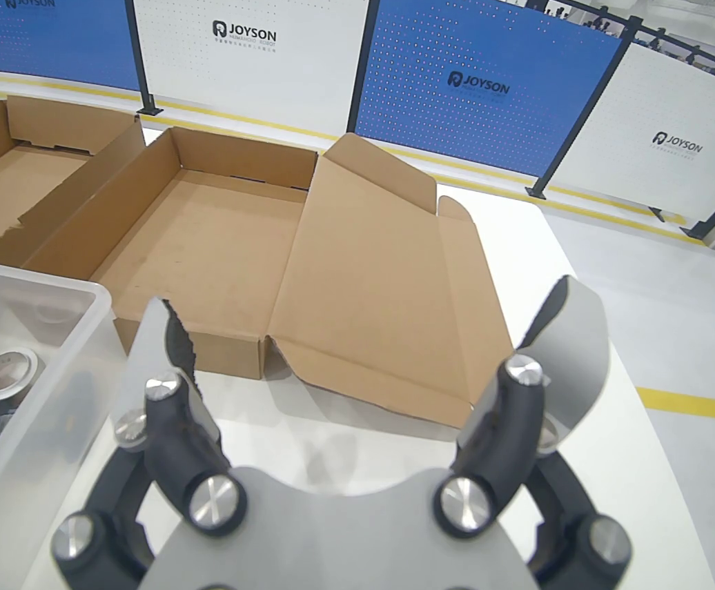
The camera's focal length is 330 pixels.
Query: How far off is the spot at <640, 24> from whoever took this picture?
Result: Roughly 167.0 cm.
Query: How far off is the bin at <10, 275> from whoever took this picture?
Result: Roughly 21.2 cm.
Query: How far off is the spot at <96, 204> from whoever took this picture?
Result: Roughly 32.5 cm.
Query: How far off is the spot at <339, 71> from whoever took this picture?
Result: Roughly 205.1 cm.
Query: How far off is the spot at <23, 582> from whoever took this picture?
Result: Roughly 18.0 cm.
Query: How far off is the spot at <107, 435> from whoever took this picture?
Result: Roughly 24.5 cm.
